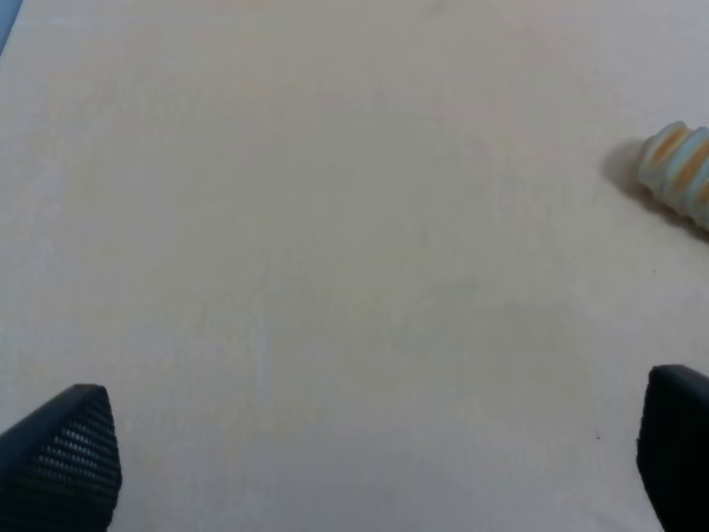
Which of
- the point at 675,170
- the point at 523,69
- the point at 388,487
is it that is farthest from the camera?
the point at 523,69

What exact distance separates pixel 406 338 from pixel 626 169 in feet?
0.681

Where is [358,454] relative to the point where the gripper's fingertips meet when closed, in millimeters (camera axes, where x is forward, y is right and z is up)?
(241, -3, -72)

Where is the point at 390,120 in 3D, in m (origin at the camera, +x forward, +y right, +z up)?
(0.497, 0.024, 0.108)

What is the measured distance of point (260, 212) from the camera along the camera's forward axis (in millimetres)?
449

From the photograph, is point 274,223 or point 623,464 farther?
point 274,223

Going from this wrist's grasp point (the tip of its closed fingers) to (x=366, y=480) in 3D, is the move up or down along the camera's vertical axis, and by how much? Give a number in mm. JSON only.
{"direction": "down", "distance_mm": 83}

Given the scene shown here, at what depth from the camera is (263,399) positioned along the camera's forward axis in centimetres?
37.7

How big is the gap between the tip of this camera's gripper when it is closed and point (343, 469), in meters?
0.250

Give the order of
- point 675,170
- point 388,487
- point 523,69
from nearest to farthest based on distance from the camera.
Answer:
point 388,487
point 675,170
point 523,69

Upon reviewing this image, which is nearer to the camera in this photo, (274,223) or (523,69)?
(274,223)

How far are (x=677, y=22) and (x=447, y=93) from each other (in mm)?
215

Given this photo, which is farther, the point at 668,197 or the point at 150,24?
the point at 150,24

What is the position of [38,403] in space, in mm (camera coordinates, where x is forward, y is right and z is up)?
(374, -175, -75)

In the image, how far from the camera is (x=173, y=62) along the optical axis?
527 millimetres

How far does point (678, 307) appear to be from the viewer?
0.414 m

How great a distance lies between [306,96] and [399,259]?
0.525 feet

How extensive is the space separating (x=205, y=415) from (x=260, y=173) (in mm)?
175

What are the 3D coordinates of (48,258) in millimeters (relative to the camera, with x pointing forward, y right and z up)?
(425, -193, 5)

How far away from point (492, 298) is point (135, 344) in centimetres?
21.4

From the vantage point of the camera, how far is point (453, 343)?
39.9cm

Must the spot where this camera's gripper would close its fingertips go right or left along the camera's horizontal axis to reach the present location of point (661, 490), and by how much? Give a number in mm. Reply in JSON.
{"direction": "right", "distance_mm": 50}

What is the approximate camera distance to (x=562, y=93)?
51.5 cm

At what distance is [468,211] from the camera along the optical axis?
0.452 meters

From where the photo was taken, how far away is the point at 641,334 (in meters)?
0.404

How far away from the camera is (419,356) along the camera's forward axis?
39.3 centimetres

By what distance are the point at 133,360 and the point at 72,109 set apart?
21.6cm
